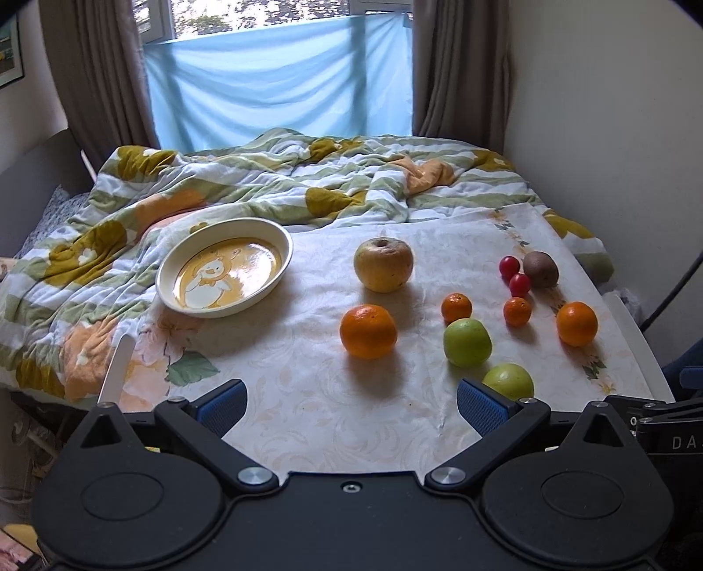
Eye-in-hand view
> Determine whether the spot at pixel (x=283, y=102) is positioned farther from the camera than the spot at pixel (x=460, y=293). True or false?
True
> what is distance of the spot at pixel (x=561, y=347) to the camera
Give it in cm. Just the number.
32.9
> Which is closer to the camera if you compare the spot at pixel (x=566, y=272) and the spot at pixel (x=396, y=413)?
spot at pixel (x=396, y=413)
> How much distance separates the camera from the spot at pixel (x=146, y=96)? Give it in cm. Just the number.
100.7
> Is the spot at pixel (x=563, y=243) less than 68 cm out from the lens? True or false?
True
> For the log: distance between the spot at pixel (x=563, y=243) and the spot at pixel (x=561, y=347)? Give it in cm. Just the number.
21.3
